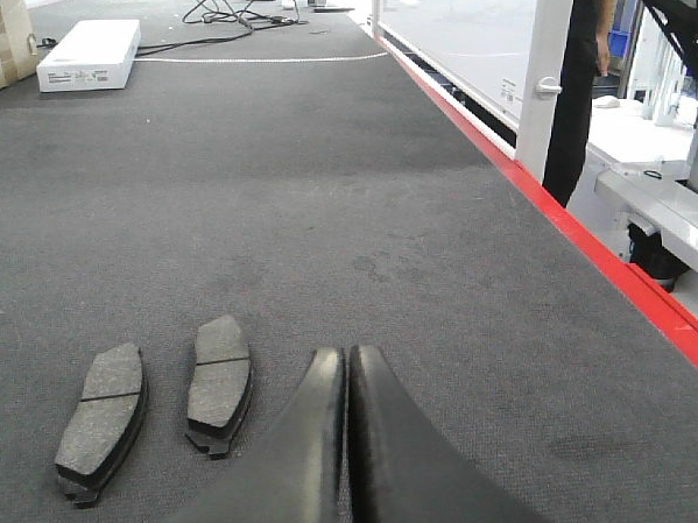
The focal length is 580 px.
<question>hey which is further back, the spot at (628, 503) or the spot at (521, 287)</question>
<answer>The spot at (521, 287).</answer>
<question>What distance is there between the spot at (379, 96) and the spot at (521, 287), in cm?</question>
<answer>64.4 centimeters.</answer>
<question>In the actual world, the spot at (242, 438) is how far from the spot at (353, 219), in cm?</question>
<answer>29.1 centimeters.</answer>
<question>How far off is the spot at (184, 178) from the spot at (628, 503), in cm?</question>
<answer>54.3 centimeters.</answer>
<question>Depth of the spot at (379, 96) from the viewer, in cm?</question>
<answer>102.1 centimeters.</answer>
